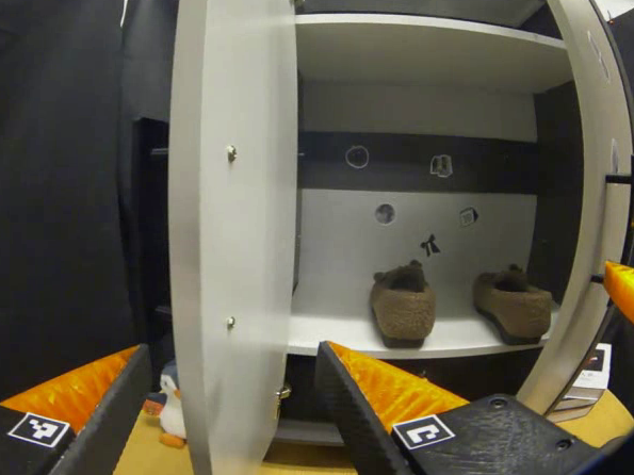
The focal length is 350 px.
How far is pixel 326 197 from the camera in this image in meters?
0.636

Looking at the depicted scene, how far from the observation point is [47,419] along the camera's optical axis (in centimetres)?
6.3

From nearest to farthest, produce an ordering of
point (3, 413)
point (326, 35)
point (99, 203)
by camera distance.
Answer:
point (3, 413) < point (326, 35) < point (99, 203)

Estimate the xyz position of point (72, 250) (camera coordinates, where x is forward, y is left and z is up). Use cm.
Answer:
(93.2, 80.7, -7.3)

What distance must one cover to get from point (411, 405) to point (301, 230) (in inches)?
21.95

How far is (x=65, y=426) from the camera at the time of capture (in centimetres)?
6.3

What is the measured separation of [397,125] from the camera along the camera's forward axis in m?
0.602

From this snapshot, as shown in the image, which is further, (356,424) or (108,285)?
(108,285)

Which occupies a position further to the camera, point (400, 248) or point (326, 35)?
point (400, 248)

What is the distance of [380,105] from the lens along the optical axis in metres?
0.595

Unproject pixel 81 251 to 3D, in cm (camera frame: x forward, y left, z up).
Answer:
(96.4, 79.3, -7.7)

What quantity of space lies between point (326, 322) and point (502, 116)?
1.836 feet

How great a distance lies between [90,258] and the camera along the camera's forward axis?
99.5cm

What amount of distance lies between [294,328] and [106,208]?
95.8 cm

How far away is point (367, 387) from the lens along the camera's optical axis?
0.395ft

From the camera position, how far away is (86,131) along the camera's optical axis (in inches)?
36.95

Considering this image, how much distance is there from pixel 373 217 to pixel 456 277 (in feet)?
0.751

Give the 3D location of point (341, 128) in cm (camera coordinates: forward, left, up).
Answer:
(60.6, -5.2, 22.8)

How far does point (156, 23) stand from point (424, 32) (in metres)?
1.237

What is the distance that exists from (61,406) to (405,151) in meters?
0.641

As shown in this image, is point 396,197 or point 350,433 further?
point 396,197

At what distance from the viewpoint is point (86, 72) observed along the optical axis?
906 millimetres

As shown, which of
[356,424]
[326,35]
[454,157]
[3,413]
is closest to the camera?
[3,413]
